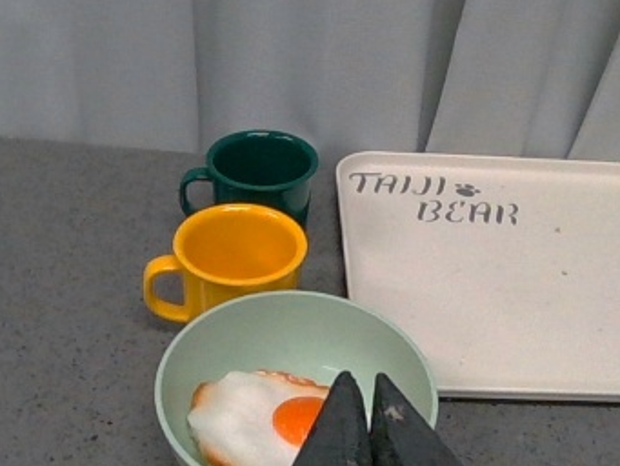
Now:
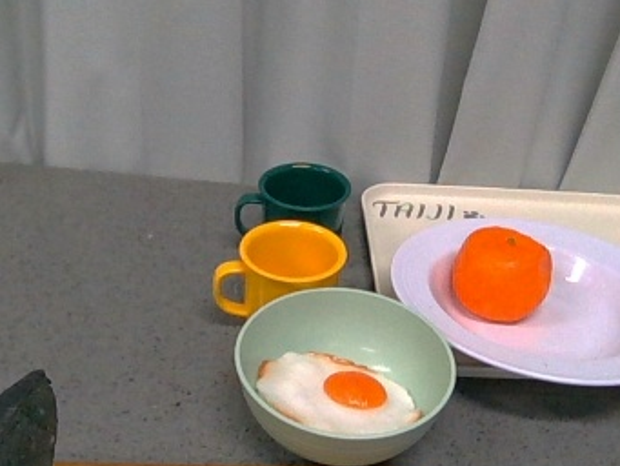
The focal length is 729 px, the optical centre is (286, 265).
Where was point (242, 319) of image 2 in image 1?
[178, 328]
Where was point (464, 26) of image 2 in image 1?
out of view
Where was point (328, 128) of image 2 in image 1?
[296, 87]
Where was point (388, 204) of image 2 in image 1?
[367, 177]
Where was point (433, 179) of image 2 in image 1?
[421, 147]
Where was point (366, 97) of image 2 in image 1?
[340, 50]
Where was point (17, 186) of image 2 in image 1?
out of view
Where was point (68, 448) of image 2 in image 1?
out of view
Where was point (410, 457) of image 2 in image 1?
out of view
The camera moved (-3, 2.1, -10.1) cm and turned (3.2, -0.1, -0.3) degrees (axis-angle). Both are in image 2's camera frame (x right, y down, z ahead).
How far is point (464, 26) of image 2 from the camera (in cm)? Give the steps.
Match in image 1: out of view, so can't triangulate
Depth by eye ≈ 64.9 cm
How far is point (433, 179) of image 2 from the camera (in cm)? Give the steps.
Match in image 1: (421, 147)
Lens distortion: small
Without the rotation = (421, 147) rotated by (-3.2, 0.1, 0.3) degrees = (422, 189)
Parallax in x = 422 - 433 = -11 px
Pixels from centre = 422 - 286 = 136 px
Depth = (focal length × move right - pixels from centre × move ahead) / parallax = (729 × (-3) - 136 × (-10.1)) / (-11) = (-2187 - (-1373.6)) / (-11) = -813.4 / (-11) = 73.9 cm
